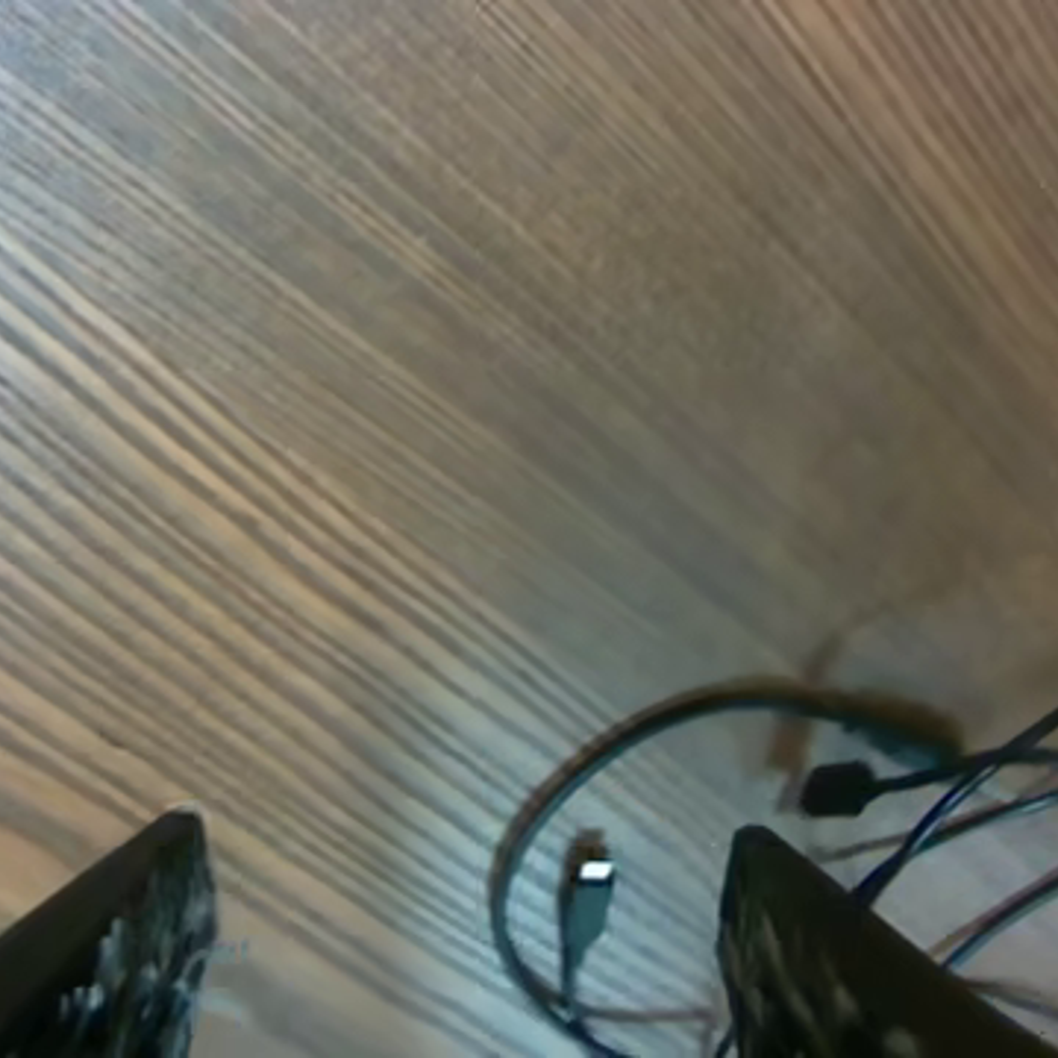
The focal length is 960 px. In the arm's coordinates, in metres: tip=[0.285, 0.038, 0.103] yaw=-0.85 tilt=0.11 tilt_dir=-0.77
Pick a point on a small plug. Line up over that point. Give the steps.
Small plug: pixel (839, 789)
Going straight down, the gripper lands at: (414, 451)
Gap right in the picture ≈ 0.113 m
Gap up in the picture ≈ -0.102 m
Picture right, in the arm's axes = (cos(yaw), sin(yaw)) = (cos(-0.85), sin(-0.85)) = (0.660, -0.751)
Picture up, in the arm's axes = (-sin(yaw), cos(yaw)) = (0.751, 0.660)
Move = gap right × picture right + gap up × picture up = 0.113 × (0.660, -0.751) + (-0.102) × (0.751, 0.660) = (-0.002, -0.152) m
Goal = tip + move = (0.285, 0.038) + (-0.002, -0.152) = (0.283, -0.114) m
Length of the move = √((-0.002)² + (-0.152)²) = 0.152 m
Lined up before the move (within 0.02 m)? 0.152 ≥ 0.02, so no
